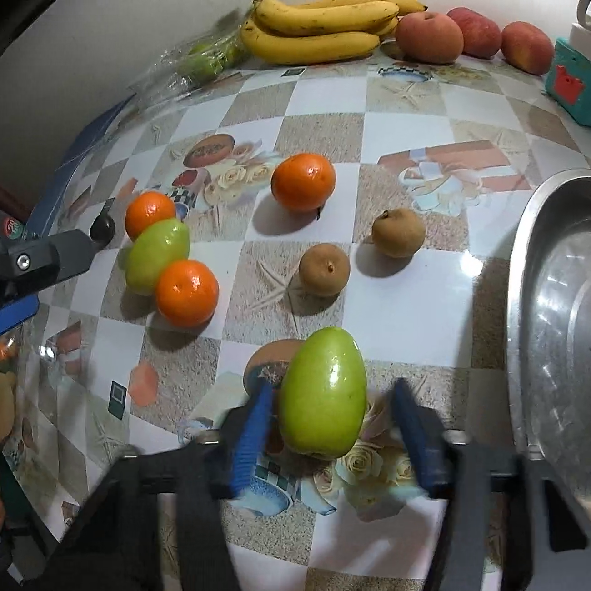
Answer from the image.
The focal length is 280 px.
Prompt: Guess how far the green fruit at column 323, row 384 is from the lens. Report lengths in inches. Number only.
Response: 4.0

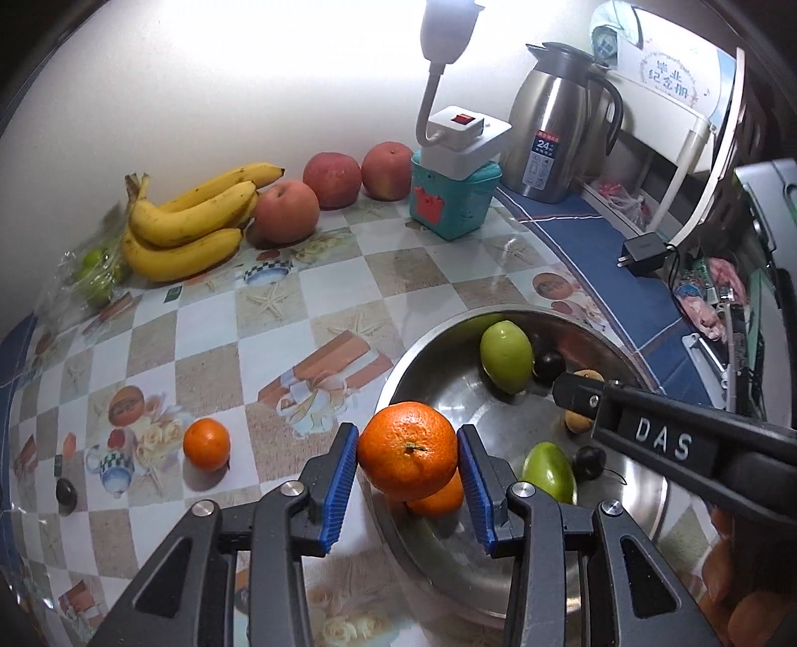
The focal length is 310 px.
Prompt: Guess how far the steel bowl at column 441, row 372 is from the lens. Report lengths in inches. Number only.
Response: 8.7

